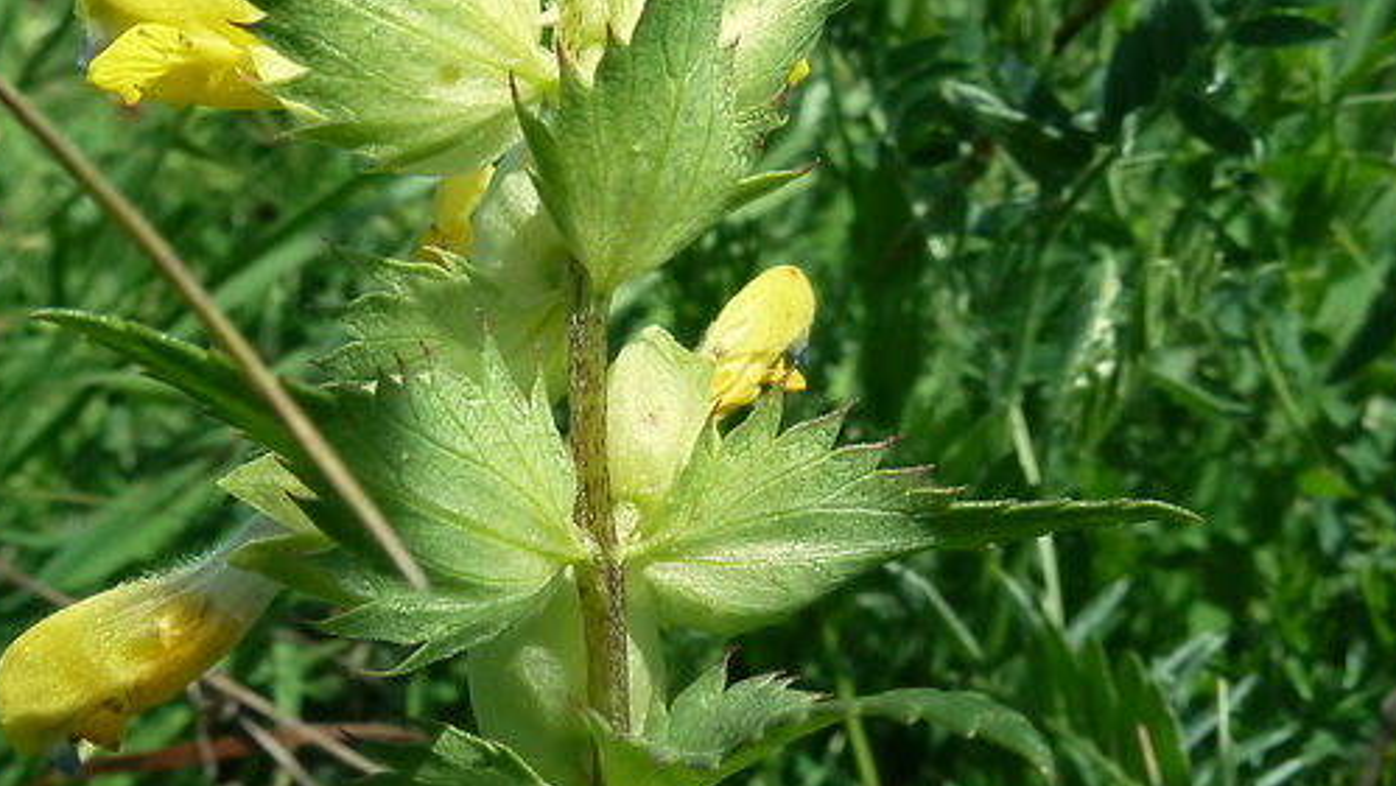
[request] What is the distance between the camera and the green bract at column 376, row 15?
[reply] 10.0 centimetres
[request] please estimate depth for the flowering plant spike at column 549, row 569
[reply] 10.4 centimetres
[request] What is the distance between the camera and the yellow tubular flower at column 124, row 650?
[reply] 11.0 centimetres
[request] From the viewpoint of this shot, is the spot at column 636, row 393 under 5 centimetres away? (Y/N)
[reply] N
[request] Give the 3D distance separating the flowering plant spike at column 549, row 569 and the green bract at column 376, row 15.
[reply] 2.6 centimetres
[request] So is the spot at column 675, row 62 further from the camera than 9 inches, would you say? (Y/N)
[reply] N
